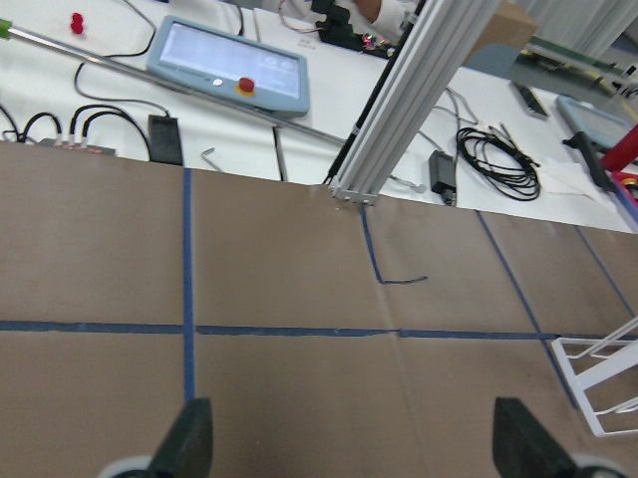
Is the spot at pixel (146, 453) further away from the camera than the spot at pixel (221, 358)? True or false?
False
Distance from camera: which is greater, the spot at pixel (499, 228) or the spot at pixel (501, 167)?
It would be the spot at pixel (501, 167).
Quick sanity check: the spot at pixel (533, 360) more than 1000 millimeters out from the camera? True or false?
False
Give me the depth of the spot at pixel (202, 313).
Close to 484 millimeters.
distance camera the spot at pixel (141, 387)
I'd say 420 millimeters.
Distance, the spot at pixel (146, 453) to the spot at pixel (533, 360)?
Somewhere around 464 millimeters.
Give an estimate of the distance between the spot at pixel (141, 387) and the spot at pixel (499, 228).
Close to 535 millimeters.
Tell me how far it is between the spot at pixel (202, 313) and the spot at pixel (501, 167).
My estimate is 642 millimeters.
